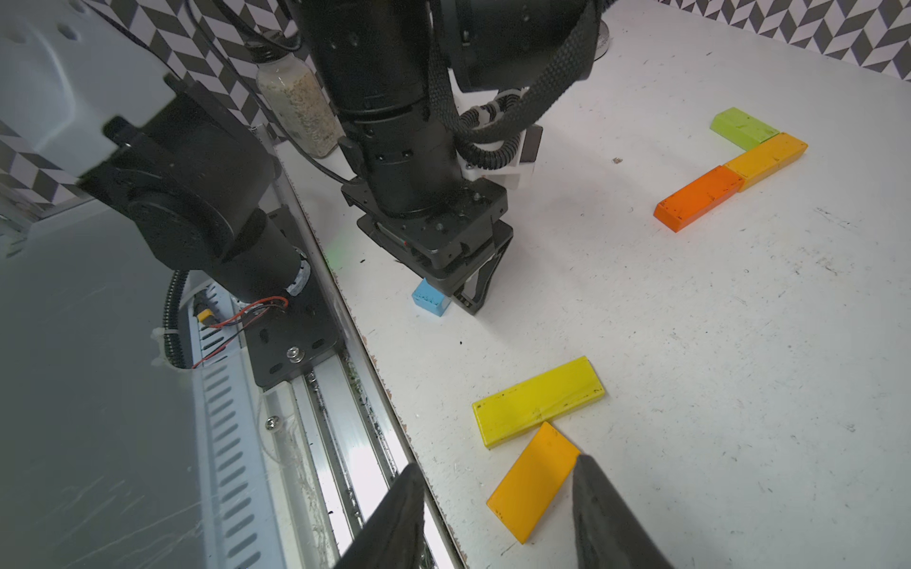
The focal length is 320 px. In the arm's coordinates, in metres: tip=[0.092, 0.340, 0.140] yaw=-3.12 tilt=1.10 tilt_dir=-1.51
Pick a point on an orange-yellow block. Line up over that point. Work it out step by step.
Orange-yellow block: pixel (535, 481)
Where the gripper would land: (496, 513)
Offset right in the picture ≈ 0.024 m
Offset up in the picture ≈ 0.015 m
Picture right, in the arm's axes = (cos(yaw), sin(yaw)) = (cos(-3.12), sin(-3.12)) = (-1.000, -0.022)
Picture up, in the arm's axes = (-sin(yaw), cos(yaw)) = (0.022, -1.000)
Move = offset right × picture right + offset up × picture up = 0.024 × (-1.000, -0.022) + 0.015 × (0.022, -1.000) = (-0.024, -0.016) m
Target = tip + move = (0.092, 0.340) + (-0.024, -0.016) = (0.068, 0.324) m
Distance to move = √((-0.024)² + (-0.016)²) = 0.029 m
Lined up before the move (within 0.02 m)? 0.029 ≥ 0.02, so no
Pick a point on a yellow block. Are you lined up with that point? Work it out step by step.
Yellow block: pixel (538, 401)
Where the gripper would land: (496, 513)
Offset right in the picture ≈ 0.031 m
Offset up in the picture ≈ 0.060 m
Picture right, in the arm's axes = (cos(yaw), sin(yaw)) = (cos(-3.12), sin(-3.12)) = (-1.000, -0.022)
Picture up, in the arm's axes = (-sin(yaw), cos(yaw)) = (0.022, -1.000)
Move = offset right × picture right + offset up × picture up = 0.031 × (-1.000, -0.022) + 0.060 × (0.022, -1.000) = (-0.030, -0.061) m
Target = tip + move = (0.092, 0.340) + (-0.030, -0.061) = (0.062, 0.279) m
Distance to move = √((-0.030)² + (-0.061)²) = 0.068 m
Lined up (within 0.02 m)? 0.068 ≥ 0.02, so no
